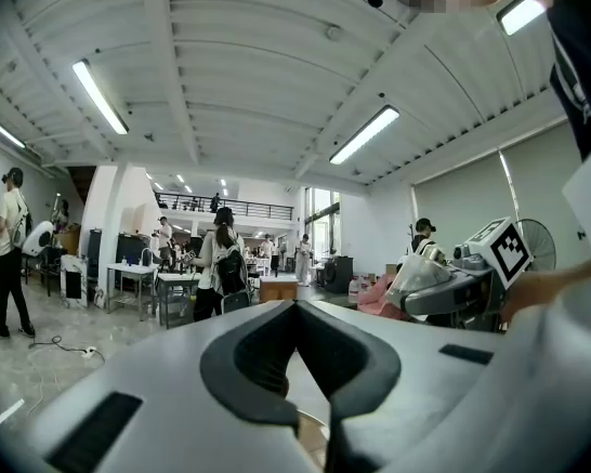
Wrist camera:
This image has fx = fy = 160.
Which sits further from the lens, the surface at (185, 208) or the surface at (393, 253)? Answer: The surface at (185, 208)
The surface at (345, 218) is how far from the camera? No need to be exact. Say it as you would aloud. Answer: Four hundred sixty-seven centimetres
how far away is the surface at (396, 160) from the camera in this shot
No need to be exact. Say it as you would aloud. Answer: Two hundred sixty-five centimetres
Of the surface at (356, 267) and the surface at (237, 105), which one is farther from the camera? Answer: The surface at (356, 267)
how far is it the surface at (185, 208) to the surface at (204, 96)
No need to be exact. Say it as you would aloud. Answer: Four hundred sixty-five centimetres
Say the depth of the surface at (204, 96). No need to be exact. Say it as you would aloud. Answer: One hundred thirty-eight centimetres
